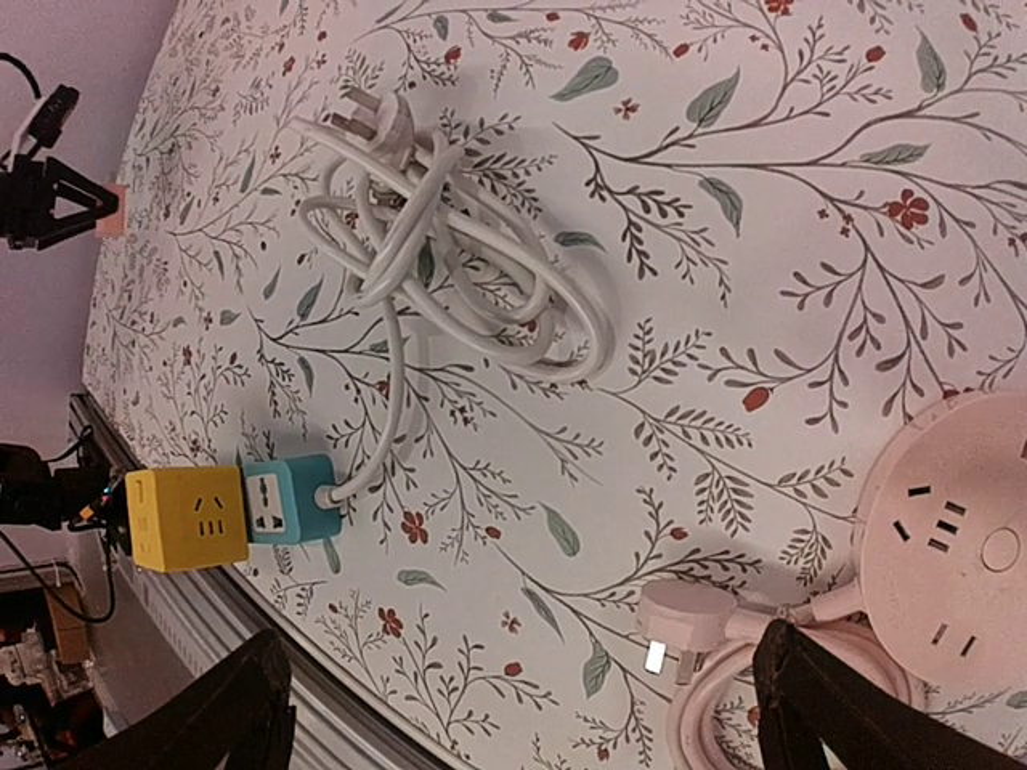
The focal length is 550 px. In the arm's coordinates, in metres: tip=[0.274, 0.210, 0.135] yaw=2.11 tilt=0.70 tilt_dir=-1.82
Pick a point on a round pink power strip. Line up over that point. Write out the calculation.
Round pink power strip: at (939, 546)
Where the gripper would land: (687, 525)
Gap right in the image ≈ 0.093 m
Gap up in the image ≈ -0.001 m
Image right, in the arm's axes = (cos(yaw), sin(yaw)) = (cos(2.11), sin(2.11)) = (-0.513, 0.858)
Image up, in the arm's axes = (-sin(yaw), cos(yaw)) = (-0.858, -0.513)
Move = gap right × image right + gap up × image up = 0.093 × (-0.513, 0.858) + (-0.001) × (-0.858, -0.513) = (-0.047, 0.080) m
Target = tip + move = (0.274, 0.210) + (-0.047, 0.080) = (0.227, 0.290) m
Distance to move = √((-0.047)² + 0.080²) = 0.093 m
Lined up already (within 0.02 m)? 0.093 ≥ 0.02, so no
